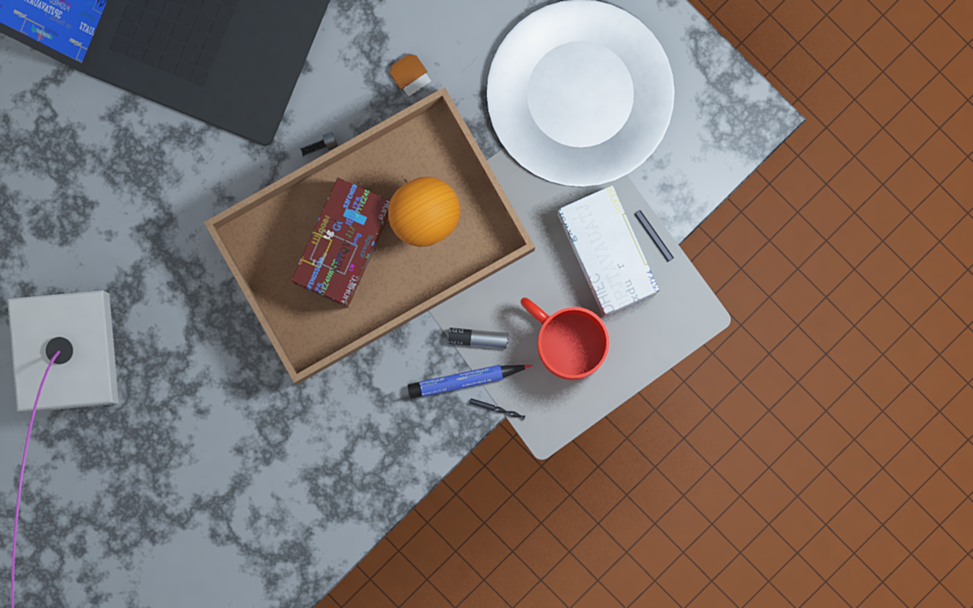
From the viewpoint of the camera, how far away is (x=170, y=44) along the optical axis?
4270mm

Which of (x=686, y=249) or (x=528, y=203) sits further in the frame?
(x=686, y=249)

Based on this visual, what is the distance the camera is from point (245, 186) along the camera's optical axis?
14.027 ft

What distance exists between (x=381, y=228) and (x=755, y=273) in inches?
42.99

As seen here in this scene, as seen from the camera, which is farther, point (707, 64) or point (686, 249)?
point (686, 249)

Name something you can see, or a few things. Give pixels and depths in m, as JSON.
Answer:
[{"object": "marker", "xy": [463, 380], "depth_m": 4.246}, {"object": "mug", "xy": [570, 340], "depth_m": 4.261}]

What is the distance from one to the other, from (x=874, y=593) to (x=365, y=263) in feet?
4.123

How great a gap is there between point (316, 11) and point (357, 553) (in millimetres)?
600

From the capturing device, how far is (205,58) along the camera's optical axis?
4269 millimetres

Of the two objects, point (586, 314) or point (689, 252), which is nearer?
point (586, 314)

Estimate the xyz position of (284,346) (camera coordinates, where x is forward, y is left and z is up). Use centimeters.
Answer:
(426.3, 22.2, -4.6)

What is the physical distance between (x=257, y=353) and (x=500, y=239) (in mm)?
296

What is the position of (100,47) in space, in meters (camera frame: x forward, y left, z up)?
(4.271, 0.426, 0.283)

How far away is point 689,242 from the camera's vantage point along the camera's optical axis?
5216 mm

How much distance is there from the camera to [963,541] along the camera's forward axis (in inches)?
204.57

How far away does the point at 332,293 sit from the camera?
4.191 m

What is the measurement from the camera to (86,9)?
424.1 centimetres

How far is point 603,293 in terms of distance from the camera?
13.754ft
